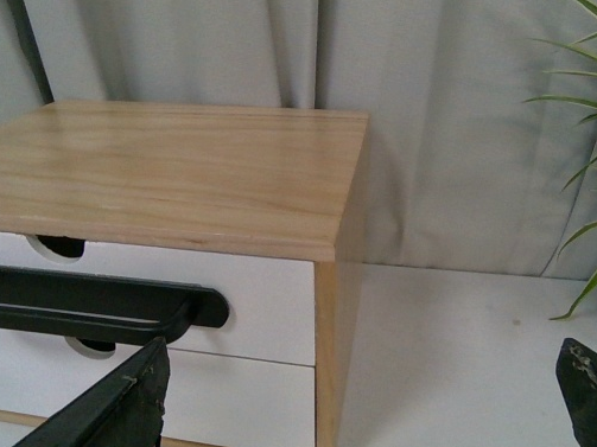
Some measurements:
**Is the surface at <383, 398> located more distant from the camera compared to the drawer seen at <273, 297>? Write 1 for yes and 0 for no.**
1

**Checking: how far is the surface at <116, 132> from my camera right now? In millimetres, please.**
446 millimetres.

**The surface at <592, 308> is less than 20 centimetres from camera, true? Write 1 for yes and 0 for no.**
0

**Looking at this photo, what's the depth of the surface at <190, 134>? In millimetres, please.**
435 millimetres.

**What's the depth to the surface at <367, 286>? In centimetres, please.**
57.3 centimetres.

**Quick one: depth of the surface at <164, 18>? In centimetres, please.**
50.3 centimetres.

